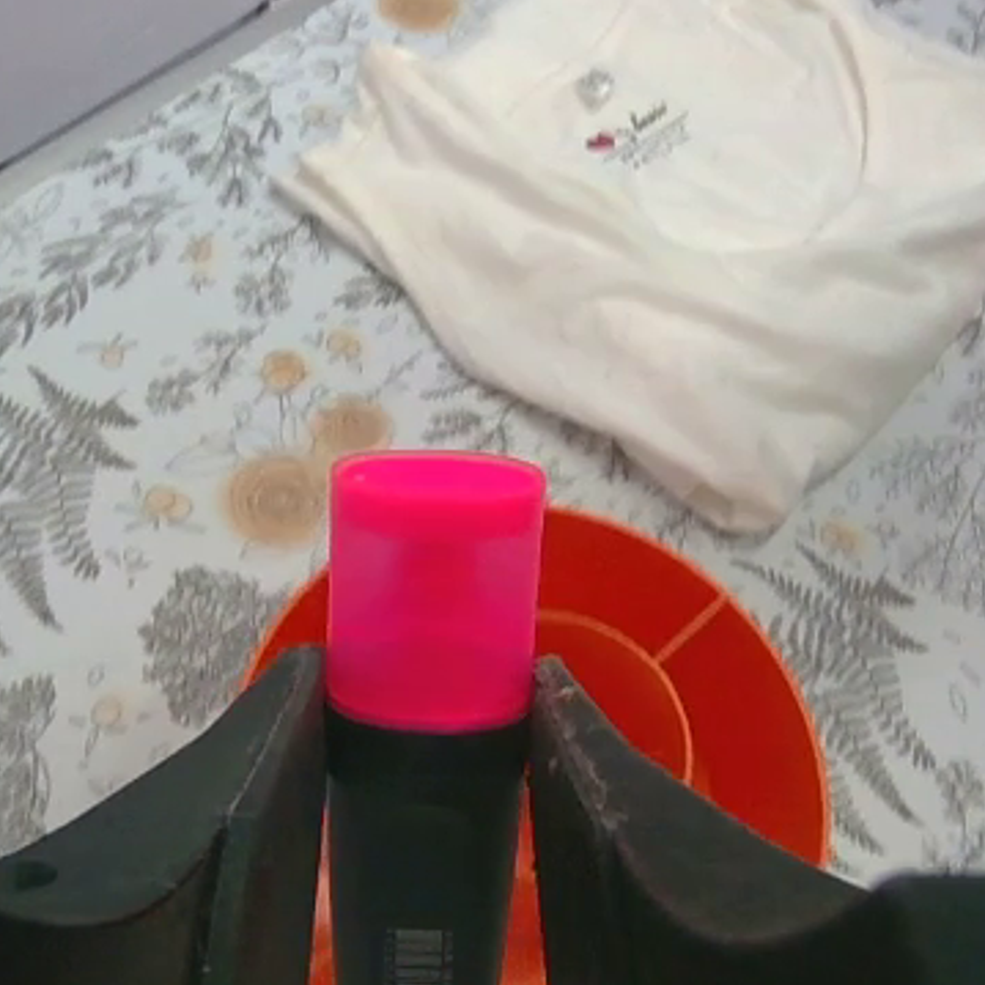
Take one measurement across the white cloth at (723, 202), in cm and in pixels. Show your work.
True span ≈ 24.6 cm
Opposite edges: (472, 43), (945, 343)
Span in pixels = √((945 - 472)² + (343 - 43)²) = 560 px
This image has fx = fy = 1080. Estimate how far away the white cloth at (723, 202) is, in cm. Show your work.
Depth = focal length × true span / span in pixels = 1080 × 24.6 / 560 = 47.4 cm
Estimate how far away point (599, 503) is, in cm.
40.9
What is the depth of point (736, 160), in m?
0.482
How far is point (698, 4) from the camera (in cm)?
52.7
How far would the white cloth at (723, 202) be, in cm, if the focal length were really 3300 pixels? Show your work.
Depth = focal length × true span / span in pixels = 3300 × 24.6 / 560 = 145.0 cm
